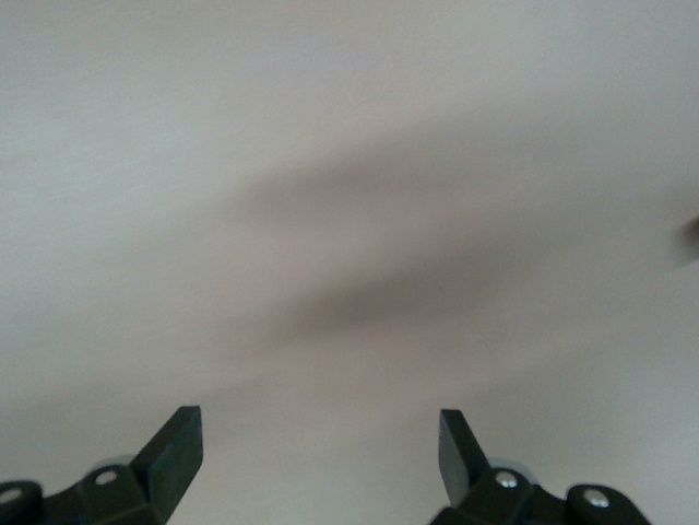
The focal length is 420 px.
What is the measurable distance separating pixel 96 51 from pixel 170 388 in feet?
0.64

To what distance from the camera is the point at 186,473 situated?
0.14 m

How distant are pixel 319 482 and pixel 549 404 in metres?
0.18

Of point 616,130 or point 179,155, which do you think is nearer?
point 179,155

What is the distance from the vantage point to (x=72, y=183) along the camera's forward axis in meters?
0.23

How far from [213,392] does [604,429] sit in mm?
289

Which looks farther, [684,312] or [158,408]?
[684,312]

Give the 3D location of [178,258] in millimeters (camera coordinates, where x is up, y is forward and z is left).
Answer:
(3, 247, 102)

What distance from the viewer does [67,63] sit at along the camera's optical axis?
0.21m

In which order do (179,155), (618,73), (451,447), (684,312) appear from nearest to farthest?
1. (451,447)
2. (179,155)
3. (618,73)
4. (684,312)

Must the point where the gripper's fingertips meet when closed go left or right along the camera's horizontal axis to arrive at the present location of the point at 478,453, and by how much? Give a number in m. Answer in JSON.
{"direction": "right", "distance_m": 0.047}

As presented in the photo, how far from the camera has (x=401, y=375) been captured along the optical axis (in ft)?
0.94

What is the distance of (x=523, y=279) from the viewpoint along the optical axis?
0.28 m

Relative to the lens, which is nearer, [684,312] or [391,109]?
[391,109]

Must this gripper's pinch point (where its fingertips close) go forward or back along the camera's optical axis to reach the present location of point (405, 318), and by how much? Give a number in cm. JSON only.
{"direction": "forward", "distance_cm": 11.1}

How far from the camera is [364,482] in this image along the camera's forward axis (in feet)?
0.99

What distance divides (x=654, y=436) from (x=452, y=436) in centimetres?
29.8

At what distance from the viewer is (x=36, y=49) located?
21.2 centimetres

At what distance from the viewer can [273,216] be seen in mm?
248

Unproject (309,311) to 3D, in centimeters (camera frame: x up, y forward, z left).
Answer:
(-2.9, 26.5, 2.7)

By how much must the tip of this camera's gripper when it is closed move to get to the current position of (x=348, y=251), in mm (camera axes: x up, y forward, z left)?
(68, 95, -9)

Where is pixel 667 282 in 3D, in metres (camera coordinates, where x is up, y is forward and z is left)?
(-0.013, 0.295, -0.222)

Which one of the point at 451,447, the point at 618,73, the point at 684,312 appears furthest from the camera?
the point at 684,312

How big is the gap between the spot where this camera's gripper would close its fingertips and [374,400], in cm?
13.0

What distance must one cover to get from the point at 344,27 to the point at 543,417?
0.29 m

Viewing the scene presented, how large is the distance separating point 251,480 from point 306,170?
21.3cm

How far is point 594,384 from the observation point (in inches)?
12.12
